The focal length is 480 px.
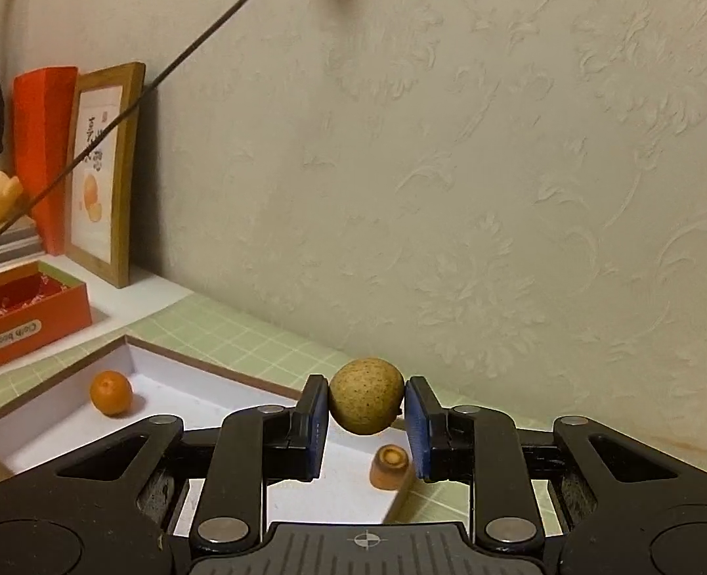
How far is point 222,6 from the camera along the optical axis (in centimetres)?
56.1

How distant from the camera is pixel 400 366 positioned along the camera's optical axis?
556 mm

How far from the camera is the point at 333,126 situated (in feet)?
1.696

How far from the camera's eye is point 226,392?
45.1cm

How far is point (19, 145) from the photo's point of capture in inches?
33.82

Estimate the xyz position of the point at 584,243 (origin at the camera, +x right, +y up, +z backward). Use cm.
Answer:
(20.3, 3.8, -39.8)

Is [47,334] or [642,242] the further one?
[47,334]

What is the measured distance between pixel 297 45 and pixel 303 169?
0.147m

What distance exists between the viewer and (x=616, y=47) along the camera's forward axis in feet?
1.078

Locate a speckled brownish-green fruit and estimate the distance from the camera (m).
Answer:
(366, 390), 0.134 m

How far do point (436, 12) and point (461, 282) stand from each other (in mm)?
268

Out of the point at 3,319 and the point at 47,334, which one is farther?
the point at 47,334

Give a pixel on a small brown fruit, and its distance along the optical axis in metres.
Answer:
(390, 465), 0.357 metres

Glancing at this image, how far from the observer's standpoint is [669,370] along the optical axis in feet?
1.237

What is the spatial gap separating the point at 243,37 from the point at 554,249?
0.451m

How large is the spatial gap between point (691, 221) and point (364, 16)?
14.71 inches

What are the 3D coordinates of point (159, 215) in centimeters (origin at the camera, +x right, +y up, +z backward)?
(-32.1, 11.6, -76.3)

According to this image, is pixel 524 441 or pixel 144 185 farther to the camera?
pixel 144 185

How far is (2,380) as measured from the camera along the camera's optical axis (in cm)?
45.9
